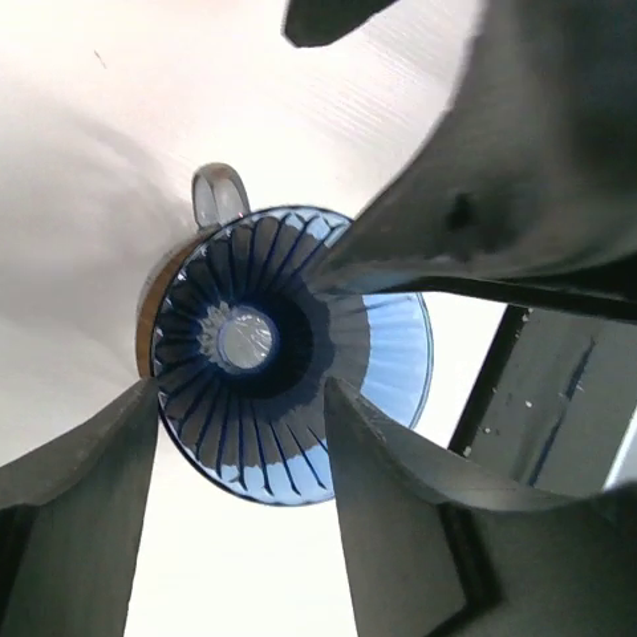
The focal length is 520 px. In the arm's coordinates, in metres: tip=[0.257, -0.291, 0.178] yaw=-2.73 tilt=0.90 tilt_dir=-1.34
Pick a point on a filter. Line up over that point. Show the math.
Filter: at (247, 345)
Going straight down, the gripper lands at: (210, 366)
Gap right in the picture ≈ 0.018 m
Gap up in the picture ≈ 0.007 m
Picture right, in the arm's axes = (cos(yaw), sin(yaw)) = (cos(-2.73), sin(-2.73)) = (-0.916, -0.400)
Picture up, in the arm's axes = (-sin(yaw), cos(yaw)) = (0.400, -0.916)
Move = gap right × picture right + gap up × picture up = 0.018 × (-0.916, -0.400) + 0.007 × (0.400, -0.916) = (-0.014, -0.014) m
New position = tip + move = (0.257, -0.291) + (-0.014, -0.014) = (0.243, -0.305) m
Distance to move = √((-0.014)² + (-0.014)²) = 0.01980 m
Already lined up (within 0.02 m)? 0.01980 < 0.02, so yes
